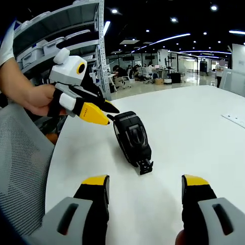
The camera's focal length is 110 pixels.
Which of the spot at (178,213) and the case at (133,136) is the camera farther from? case at (133,136)
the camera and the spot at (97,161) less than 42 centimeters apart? Yes.
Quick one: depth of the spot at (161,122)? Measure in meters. 0.308
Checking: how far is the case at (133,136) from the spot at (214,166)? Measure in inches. 6.6
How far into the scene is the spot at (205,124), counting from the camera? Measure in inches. 10.0
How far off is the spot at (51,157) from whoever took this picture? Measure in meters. 0.271
